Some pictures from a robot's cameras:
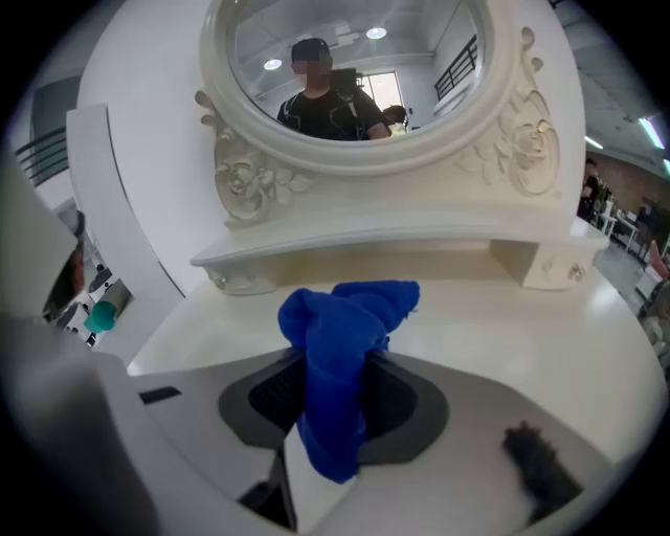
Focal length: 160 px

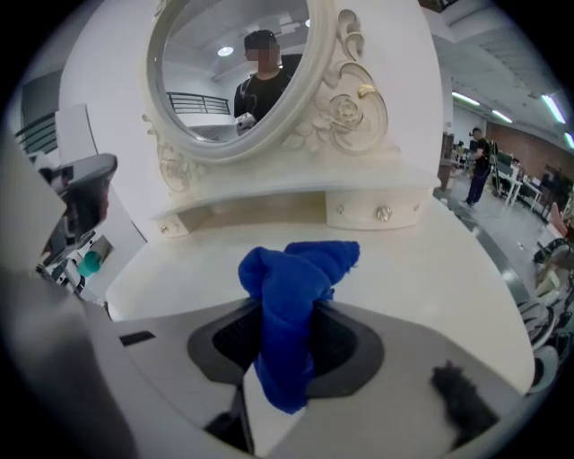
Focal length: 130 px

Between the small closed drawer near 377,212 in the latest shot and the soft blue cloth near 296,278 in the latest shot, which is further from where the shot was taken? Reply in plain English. the small closed drawer
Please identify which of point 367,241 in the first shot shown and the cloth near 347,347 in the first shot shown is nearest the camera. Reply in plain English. The cloth near 347,347 in the first shot shown is nearer the lens.
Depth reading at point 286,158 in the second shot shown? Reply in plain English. Depth: 279 mm.
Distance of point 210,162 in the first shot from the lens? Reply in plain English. 277 mm.
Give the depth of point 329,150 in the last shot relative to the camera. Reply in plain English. 249 mm.
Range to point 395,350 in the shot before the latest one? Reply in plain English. 140 mm.
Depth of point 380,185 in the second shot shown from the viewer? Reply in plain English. 150 mm or so.
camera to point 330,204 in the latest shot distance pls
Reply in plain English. 210 mm or so.
